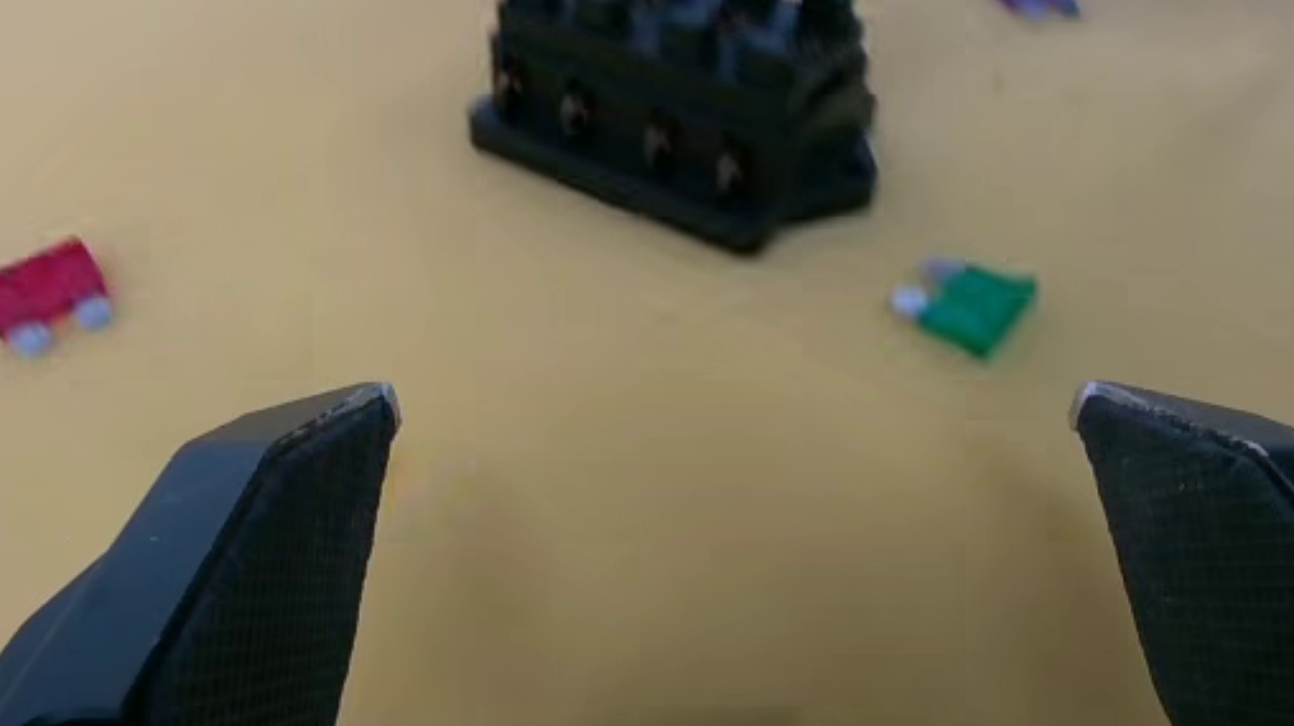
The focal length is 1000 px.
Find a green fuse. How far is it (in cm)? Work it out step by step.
Location: (976, 306)
Edge pixels: (926, 276), (1014, 322)
Span in pixels = √((1014 − 926)² + (322 − 276)²) = 99 px
Real span ≈ 1.8 cm
Depth = focal length × real span ÷ span in pixels = 1000 × 1.8 ÷ 99 = 18.2 cm
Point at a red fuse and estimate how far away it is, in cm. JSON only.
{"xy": [31, 294], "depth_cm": 17.0}
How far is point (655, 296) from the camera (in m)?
0.175
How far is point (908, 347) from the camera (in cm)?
16.4
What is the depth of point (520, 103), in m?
0.202
